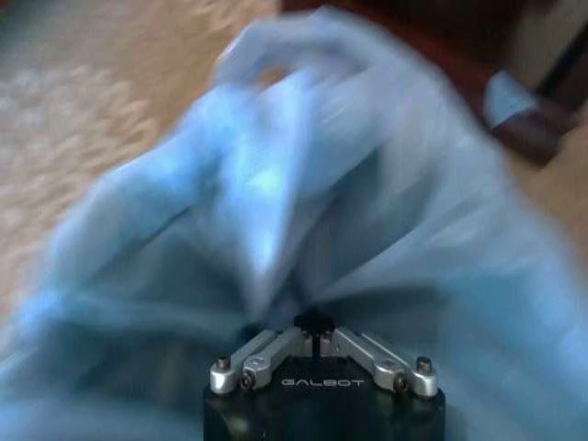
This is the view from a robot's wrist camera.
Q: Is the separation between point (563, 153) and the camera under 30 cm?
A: no
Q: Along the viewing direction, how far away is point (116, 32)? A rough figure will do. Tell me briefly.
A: From where the picture was taken, point (116, 32) is about 53 cm away.
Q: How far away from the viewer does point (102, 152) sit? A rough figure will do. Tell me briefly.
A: Measured from the camera, point (102, 152) is 45 cm away.
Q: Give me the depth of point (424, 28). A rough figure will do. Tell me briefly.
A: Point (424, 28) appears at a camera distance of 39 cm.
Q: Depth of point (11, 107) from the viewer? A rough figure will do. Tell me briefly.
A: The distance between the lens and point (11, 107) is 49 cm.
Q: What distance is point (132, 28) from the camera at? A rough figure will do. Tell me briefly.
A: The distance between the lens and point (132, 28) is 54 cm.
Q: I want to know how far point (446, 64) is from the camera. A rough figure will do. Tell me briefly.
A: Point (446, 64) sits 40 cm from the camera.
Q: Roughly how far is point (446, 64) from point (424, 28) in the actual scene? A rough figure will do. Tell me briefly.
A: The direct distance between point (446, 64) and point (424, 28) works out to 5 cm.
